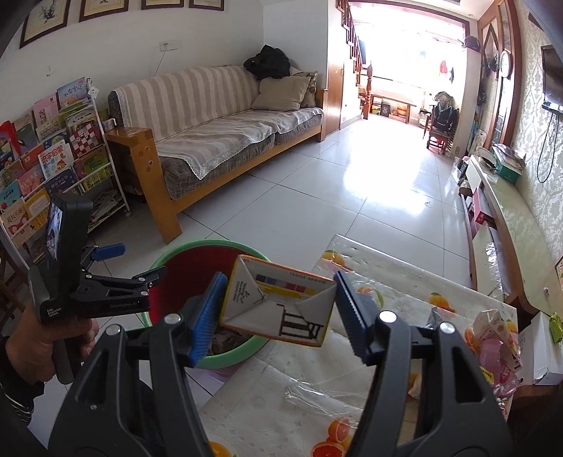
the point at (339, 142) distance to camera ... 88 inches
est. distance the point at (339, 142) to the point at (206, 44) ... 68 inches
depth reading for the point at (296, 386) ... 9 inches
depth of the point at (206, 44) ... 55 inches
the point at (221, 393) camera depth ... 8 inches
